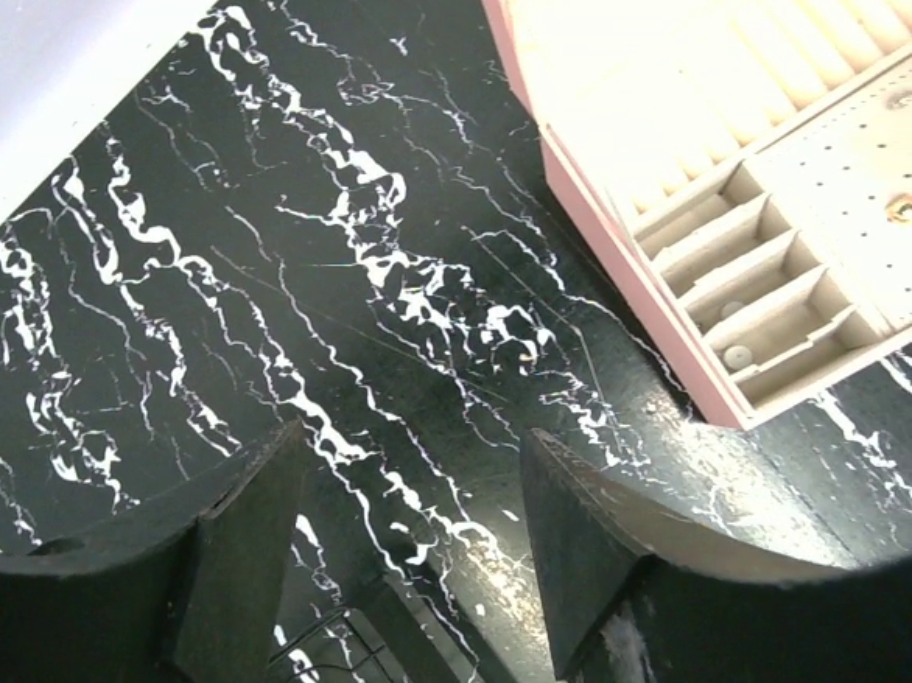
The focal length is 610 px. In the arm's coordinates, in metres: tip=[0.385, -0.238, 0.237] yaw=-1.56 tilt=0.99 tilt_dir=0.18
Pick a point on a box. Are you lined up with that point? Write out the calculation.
Box: at (722, 120)
Spot straight below the gripper: (501, 432)
Gap right in the picture ≈ 0.112 m
Gap up in the picture ≈ 0.149 m
Picture right, in the arm's axes = (cos(yaw), sin(yaw)) = (cos(-1.56), sin(-1.56)) = (0.011, -1.000)
Picture up, in the arm's axes = (-sin(yaw), cos(yaw)) = (1.000, 0.011)
Move = gap right × picture right + gap up × picture up = 0.112 × (0.011, -1.000) + 0.149 × (1.000, 0.011) = (0.150, -0.110) m
New position = tip + move = (0.385, -0.238) + (0.150, -0.110) = (0.535, -0.348) m
Length of the move = √(0.150² + (-0.110)²) = 0.186 m
Lined up (within 0.02 m)? 0.186 ≥ 0.02, so no
